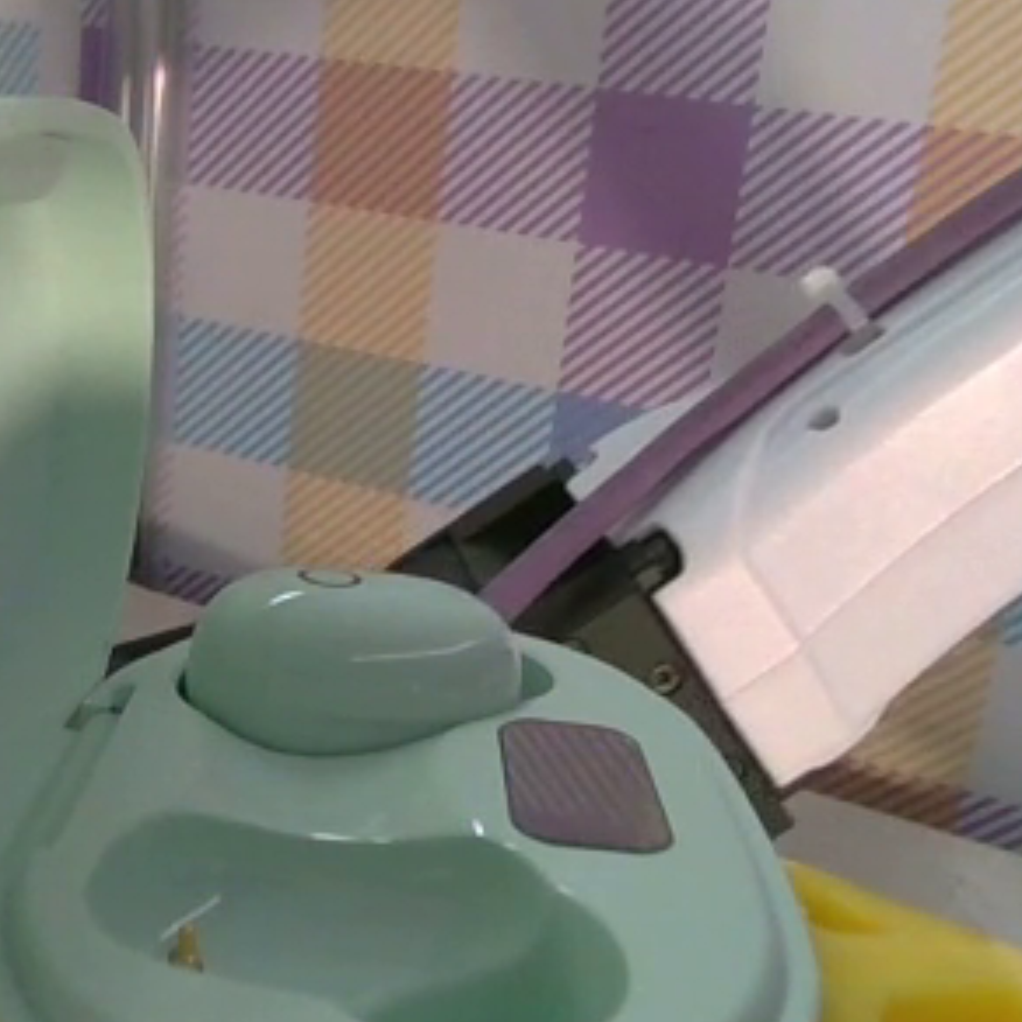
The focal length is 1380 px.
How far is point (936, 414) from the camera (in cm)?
22.9
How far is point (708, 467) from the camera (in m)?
0.245
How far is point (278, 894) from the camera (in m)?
0.070
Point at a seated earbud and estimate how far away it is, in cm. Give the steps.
Position in the image: (344, 656)
Edges: (187, 663), (519, 663)
Size in the image = 519 - 187 = 332 px
Physical size ≈ 2.1 cm
Depth = focal length × physical size / size in the image = 1380 × 2.1 / 332 = 8.7 cm
